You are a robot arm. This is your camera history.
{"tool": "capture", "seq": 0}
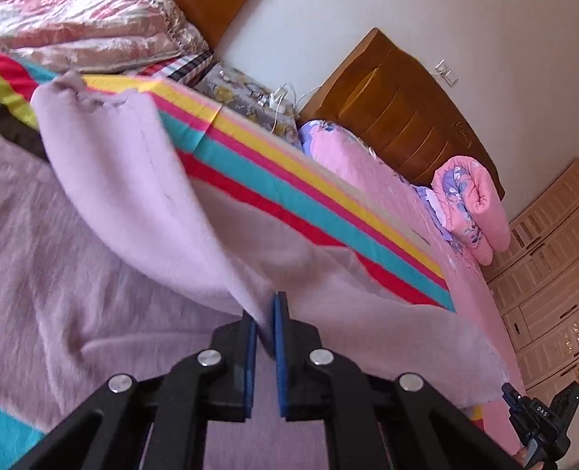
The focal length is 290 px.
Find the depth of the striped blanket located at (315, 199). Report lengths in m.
0.48 m
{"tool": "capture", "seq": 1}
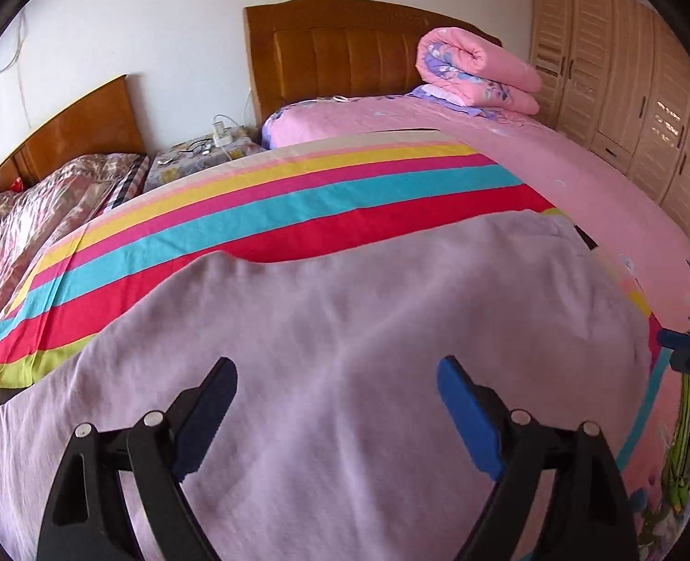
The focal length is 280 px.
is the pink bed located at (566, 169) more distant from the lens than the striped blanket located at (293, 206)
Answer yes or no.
yes
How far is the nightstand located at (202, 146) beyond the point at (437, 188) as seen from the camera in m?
0.72 m
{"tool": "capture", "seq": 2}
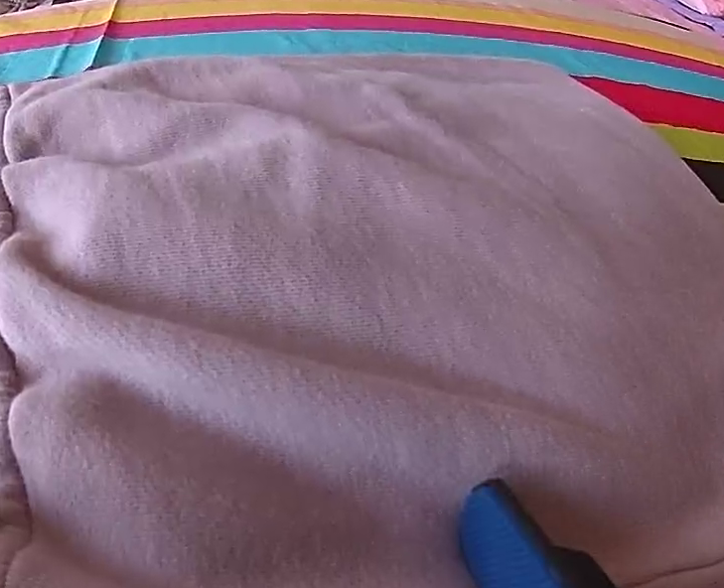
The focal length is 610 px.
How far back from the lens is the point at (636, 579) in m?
0.10 m
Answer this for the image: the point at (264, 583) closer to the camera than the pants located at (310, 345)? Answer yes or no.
yes
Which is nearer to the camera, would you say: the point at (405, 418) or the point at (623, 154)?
the point at (405, 418)
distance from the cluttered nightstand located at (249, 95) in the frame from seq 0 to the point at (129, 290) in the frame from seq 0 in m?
1.22 m
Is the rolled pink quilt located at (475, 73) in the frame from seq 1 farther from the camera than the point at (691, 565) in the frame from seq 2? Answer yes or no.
yes
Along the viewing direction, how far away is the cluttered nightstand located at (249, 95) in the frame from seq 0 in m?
1.21 m
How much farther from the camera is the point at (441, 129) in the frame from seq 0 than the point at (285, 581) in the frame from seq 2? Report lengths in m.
1.44 m
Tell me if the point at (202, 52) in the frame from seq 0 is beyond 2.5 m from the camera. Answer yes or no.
no
